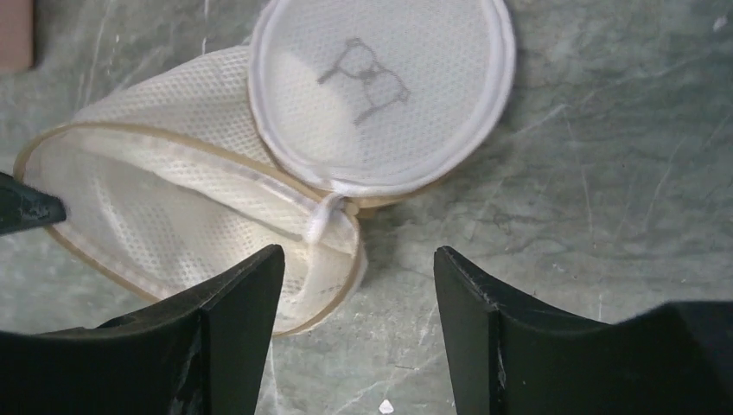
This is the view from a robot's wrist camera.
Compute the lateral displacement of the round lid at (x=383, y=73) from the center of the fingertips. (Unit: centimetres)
Best guess: 1.1 cm right.
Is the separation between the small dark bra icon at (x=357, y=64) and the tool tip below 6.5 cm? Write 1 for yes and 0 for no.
0
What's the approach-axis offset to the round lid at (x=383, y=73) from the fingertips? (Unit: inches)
Approx. 5.2 in.
